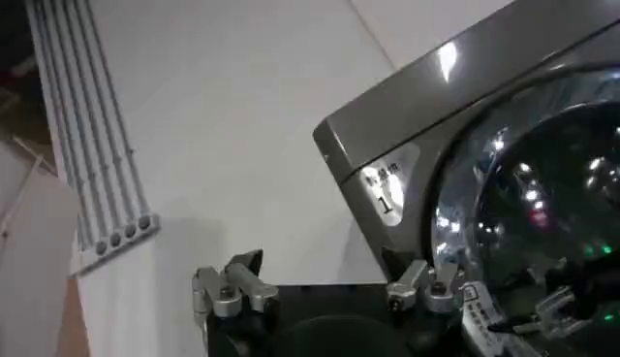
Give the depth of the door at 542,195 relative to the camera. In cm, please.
roughly 52.3 cm
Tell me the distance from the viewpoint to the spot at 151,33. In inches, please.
roughly 79.2 in
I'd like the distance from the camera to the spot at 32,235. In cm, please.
roughly 102.3 cm
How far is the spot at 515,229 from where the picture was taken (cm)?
roughly 52.5 cm
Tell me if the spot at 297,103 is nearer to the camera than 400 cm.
yes
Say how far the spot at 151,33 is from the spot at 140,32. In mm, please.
roughly 99 mm
